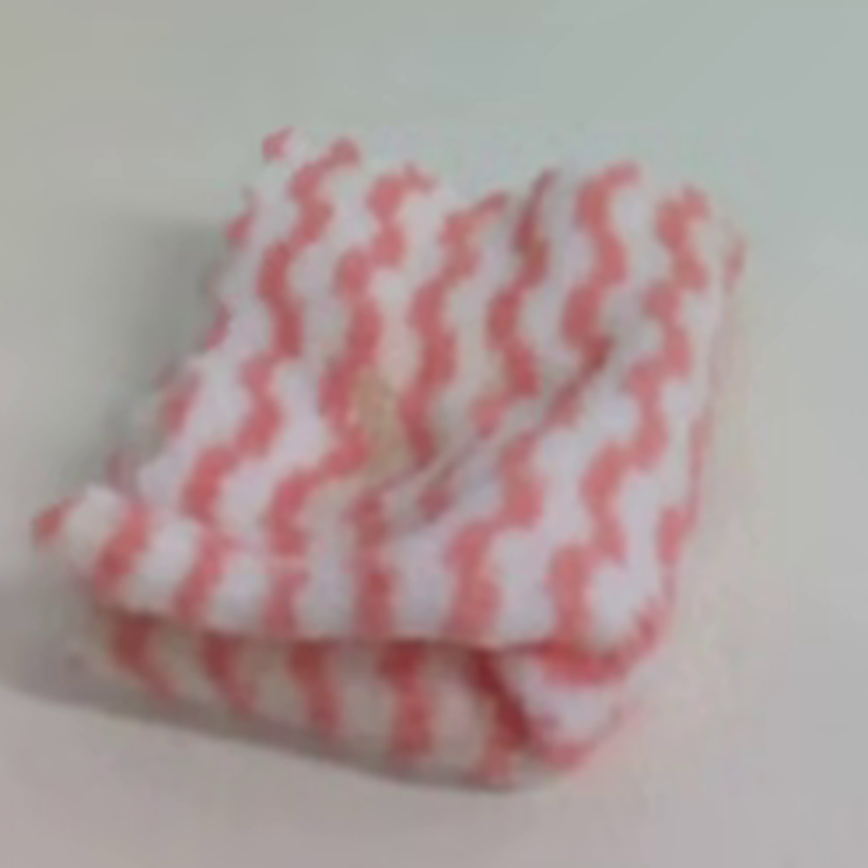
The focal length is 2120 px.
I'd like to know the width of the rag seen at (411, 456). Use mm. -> 92
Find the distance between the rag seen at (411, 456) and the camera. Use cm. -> 33.0
